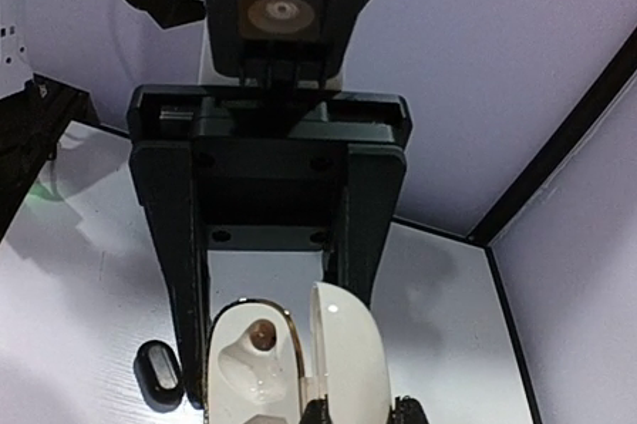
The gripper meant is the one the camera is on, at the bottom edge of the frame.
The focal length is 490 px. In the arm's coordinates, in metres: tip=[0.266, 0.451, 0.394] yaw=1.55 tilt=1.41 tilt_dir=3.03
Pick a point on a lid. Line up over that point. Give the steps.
Lid: at (354, 386)
Spot straight below the gripper: (364, 420)
Error right in the image ≈ -0.006 m
Error up in the image ≈ 0.003 m
Image right, in the arm's axes = (cos(yaw), sin(yaw)) = (cos(1.55), sin(1.55)) = (0.021, 1.000)
Image up, in the arm's axes = (-sin(yaw), cos(yaw)) = (-1.000, 0.021)
Move = error right · image right + error up · image up = -0.006 · (0.021, 1.000) + 0.003 · (-1.000, 0.021) = (-0.003, -0.006) m
New position = tip + move = (0.266, 0.451) + (-0.003, -0.006) = (0.263, 0.445) m
Length of the move = √((-0.003)² + (-0.006)²) = 0.007 m
Lined up before moving (within 0.02 m)? 0.007 < 0.02, so yes
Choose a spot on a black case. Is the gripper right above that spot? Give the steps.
Black case: at (157, 372)
Spot straight below the gripper: (364, 420)
Error right in the image ≈ -0.029 m
Error up in the image ≈ 0.175 m
Image right, in the arm's axes = (cos(yaw), sin(yaw)) = (cos(1.55), sin(1.55)) = (0.021, 1.000)
Image up, in the arm's axes = (-sin(yaw), cos(yaw)) = (-1.000, 0.021)
Move = error right · image right + error up · image up = -0.029 · (0.021, 1.000) + 0.175 · (-1.000, 0.021) = (-0.176, -0.025) m
New position = tip + move = (0.266, 0.451) + (-0.176, -0.025) = (0.090, 0.426) m
Length of the move = √((-0.176)² + (-0.025)²) = 0.178 m
Lined up (within 0.02 m)? 0.178 ≥ 0.02, so no
